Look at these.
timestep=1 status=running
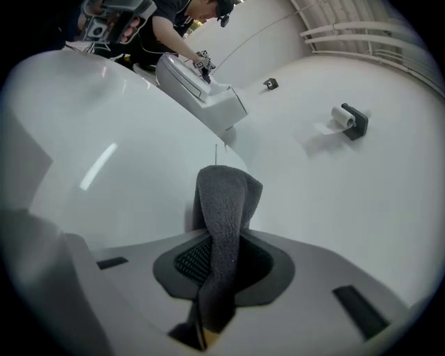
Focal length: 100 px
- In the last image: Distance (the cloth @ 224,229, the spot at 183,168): 12.2 cm.
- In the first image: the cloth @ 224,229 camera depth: 9.1 cm.
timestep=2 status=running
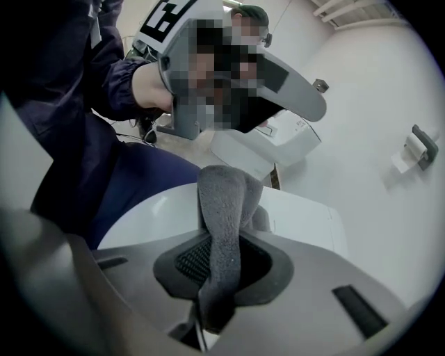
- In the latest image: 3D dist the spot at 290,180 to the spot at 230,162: 54.3 cm.
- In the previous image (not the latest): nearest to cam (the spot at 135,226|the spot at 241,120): The spot at 135,226.
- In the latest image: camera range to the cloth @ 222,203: 10.0 cm.
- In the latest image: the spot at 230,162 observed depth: 86.7 cm.
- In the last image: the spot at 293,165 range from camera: 85.4 cm.
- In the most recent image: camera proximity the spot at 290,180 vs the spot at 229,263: The spot at 229,263.
